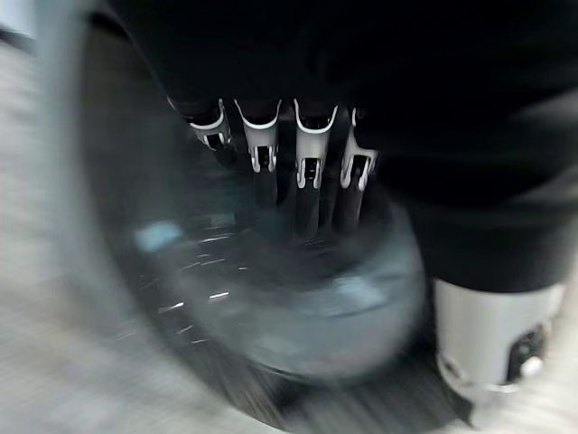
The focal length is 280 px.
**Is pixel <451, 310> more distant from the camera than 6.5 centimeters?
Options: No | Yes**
Yes

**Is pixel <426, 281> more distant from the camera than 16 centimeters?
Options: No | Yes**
Yes

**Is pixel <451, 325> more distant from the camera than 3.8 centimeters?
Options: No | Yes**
Yes

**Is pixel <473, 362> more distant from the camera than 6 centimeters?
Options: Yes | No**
Yes

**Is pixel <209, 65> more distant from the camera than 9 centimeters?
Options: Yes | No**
No

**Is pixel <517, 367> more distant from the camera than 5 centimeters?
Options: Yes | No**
Yes

